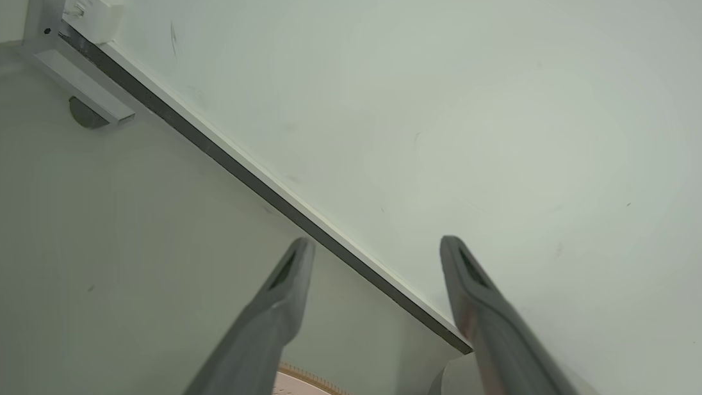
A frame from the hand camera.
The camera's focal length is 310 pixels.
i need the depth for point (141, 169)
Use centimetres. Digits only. 62.6
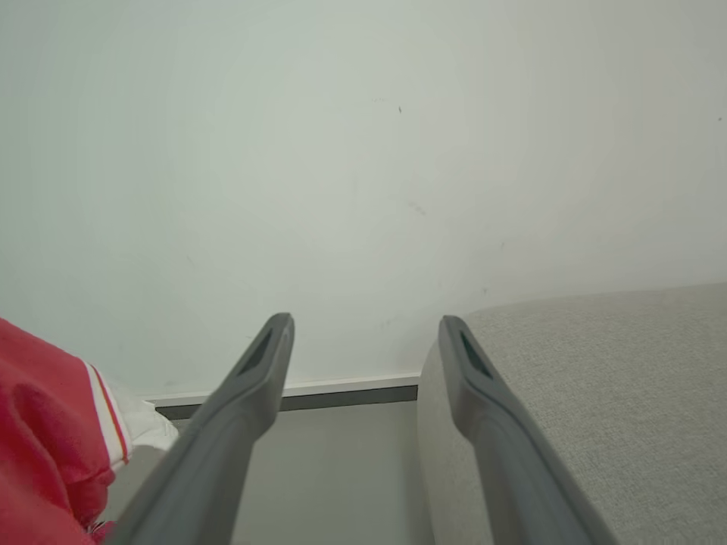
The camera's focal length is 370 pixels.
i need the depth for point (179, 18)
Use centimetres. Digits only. 58.1
